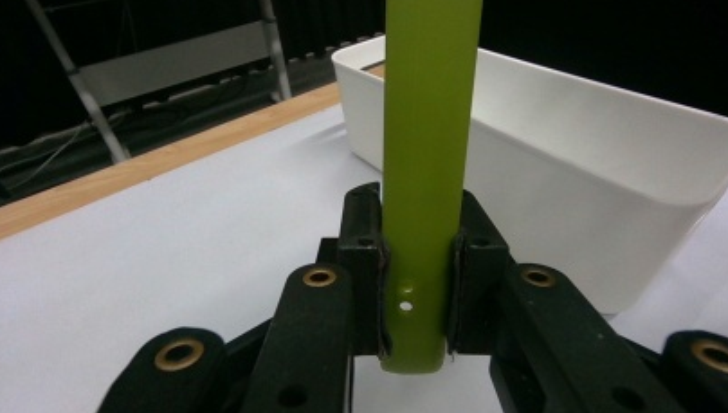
Give me the depth of the bin wall @ (566, 168). [centimeters] Round it. Answer: 19 cm
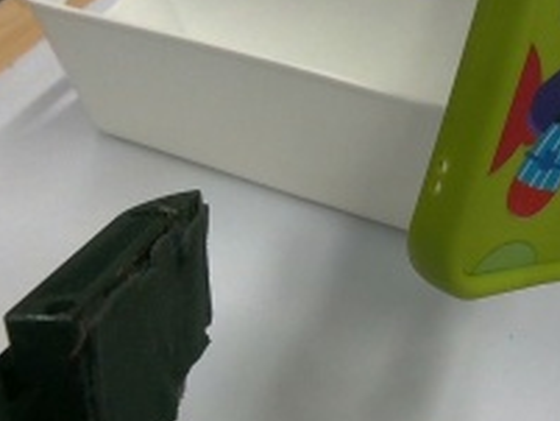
Give me the depth of the white bin @ (252, 85). [centimeters] Round it. Answer: 28 cm
